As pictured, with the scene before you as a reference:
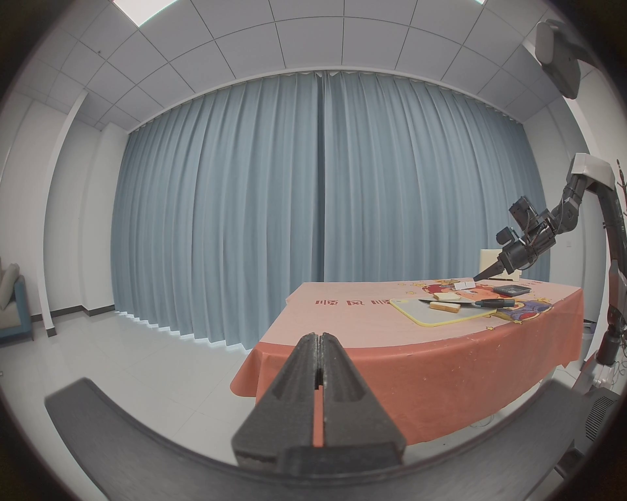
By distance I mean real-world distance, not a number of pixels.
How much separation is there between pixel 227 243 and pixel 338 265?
93.2 cm

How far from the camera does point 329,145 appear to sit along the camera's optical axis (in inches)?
49.67

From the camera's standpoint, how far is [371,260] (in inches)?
50.04

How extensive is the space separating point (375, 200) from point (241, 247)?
113.8 centimetres

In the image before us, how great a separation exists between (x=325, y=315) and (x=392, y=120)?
174.5 cm

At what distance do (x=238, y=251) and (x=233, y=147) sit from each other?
97.5 cm

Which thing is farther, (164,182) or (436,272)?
(164,182)

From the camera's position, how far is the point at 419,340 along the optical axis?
24.2cm

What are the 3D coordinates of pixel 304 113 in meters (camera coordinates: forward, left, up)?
(1.308, 0.080, 1.241)

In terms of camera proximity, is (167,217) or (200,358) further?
(167,217)

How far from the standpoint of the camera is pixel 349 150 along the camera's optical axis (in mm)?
1256

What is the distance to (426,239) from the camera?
122.3 cm

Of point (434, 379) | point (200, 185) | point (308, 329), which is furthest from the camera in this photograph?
point (200, 185)

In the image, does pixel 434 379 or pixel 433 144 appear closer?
pixel 434 379

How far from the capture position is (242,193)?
4.344 ft

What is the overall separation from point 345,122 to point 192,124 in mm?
1693

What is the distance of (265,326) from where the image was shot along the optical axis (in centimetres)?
130.4

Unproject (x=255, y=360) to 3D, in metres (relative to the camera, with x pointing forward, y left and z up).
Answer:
(0.213, 0.085, -0.165)

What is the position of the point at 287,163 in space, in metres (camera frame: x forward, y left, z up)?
(1.294, 0.204, 0.692)

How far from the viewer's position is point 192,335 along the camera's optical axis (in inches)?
55.14

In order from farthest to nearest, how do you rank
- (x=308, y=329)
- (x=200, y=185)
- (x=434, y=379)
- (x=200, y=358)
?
(x=200, y=185), (x=200, y=358), (x=308, y=329), (x=434, y=379)

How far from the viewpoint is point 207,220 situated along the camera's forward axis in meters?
1.353

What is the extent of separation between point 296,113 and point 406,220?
1.371 m
